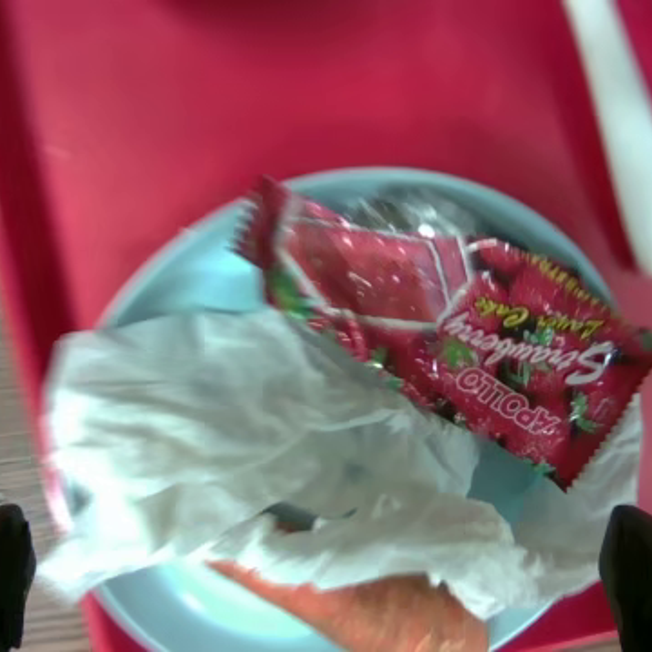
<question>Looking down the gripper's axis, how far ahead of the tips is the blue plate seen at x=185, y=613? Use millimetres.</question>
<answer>67 millimetres</answer>
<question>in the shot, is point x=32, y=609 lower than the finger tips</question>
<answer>yes</answer>
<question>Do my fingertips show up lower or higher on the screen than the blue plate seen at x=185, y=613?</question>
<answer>higher</answer>
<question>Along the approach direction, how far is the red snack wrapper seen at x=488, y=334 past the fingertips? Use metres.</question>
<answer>0.091 metres</answer>
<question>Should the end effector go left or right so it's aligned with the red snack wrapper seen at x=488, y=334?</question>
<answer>right</answer>
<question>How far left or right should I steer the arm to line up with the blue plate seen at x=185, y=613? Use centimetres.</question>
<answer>4.6 centimetres to the left</answer>
